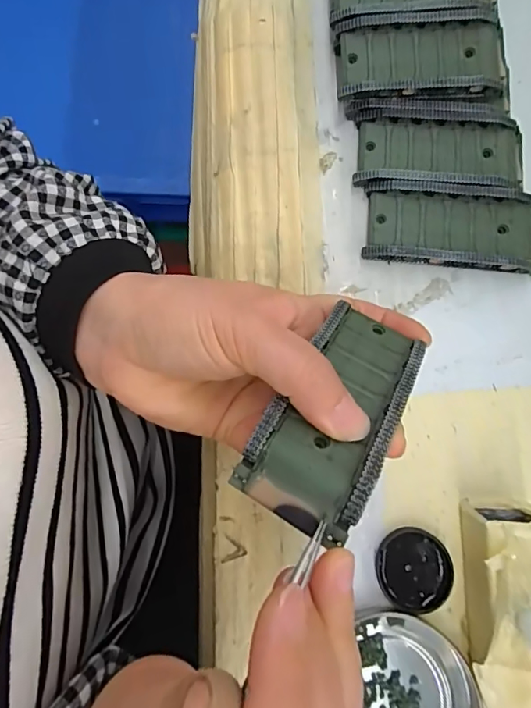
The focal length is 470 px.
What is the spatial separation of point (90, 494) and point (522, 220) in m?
0.279

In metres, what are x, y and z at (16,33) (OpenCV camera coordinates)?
(-0.295, -0.381, 0.498)

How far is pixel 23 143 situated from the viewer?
0.884ft

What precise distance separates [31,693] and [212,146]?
10.35 inches

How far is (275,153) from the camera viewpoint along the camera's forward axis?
26.1 cm

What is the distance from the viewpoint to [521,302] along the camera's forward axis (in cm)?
26.1

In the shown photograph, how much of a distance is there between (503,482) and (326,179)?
188 mm

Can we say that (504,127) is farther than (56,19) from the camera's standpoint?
No

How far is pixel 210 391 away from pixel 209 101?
0.182 m

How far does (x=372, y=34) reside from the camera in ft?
0.780

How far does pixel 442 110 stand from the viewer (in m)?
0.247

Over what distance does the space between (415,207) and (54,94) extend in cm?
50.9

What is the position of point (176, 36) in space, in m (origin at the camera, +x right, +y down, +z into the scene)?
(-0.106, -0.377, 0.497)

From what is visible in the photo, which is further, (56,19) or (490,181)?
(56,19)

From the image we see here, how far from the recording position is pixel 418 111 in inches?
9.75

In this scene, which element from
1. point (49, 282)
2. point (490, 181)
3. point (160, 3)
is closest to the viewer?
point (49, 282)

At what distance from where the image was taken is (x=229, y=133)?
262mm

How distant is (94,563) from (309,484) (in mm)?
165

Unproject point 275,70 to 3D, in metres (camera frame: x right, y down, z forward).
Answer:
(0.006, -0.176, 0.262)

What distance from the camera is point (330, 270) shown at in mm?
264

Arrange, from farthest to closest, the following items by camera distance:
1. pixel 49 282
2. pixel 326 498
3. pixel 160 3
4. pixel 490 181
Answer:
pixel 160 3 > pixel 490 181 > pixel 49 282 > pixel 326 498

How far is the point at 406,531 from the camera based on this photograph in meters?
0.255

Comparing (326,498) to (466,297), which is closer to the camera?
(326,498)
